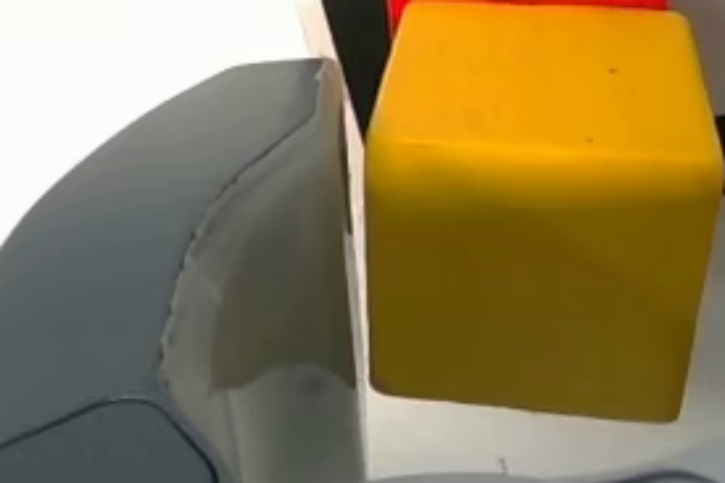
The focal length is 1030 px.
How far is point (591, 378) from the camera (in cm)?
12.1
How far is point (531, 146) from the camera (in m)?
0.11
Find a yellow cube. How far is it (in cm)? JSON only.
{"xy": [544, 162], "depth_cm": 11.2}
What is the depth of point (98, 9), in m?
0.21
